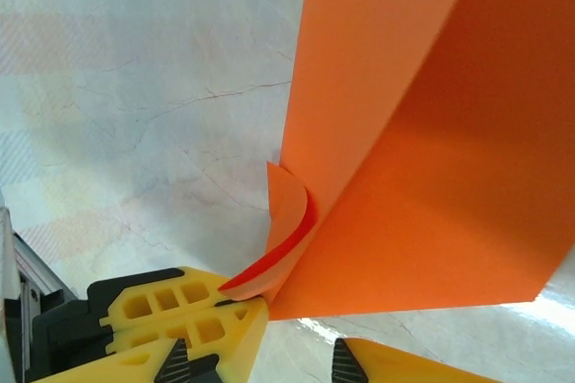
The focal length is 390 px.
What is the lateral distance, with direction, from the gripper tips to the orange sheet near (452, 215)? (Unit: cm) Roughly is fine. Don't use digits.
Right: five centimetres.
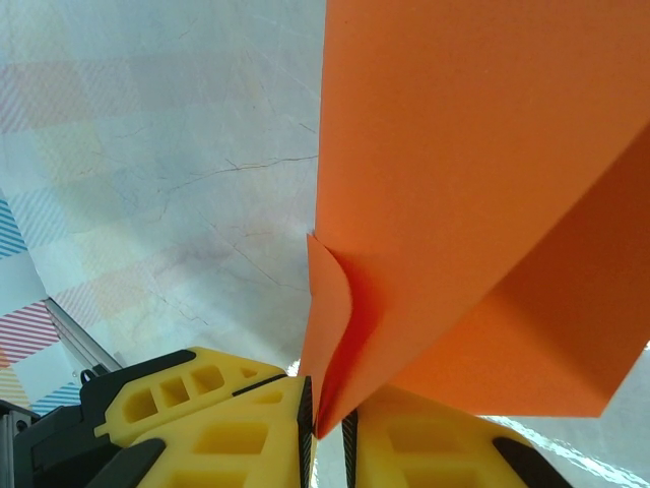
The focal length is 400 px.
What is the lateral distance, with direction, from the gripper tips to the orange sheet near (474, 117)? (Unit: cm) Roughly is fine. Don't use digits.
Right: three centimetres.
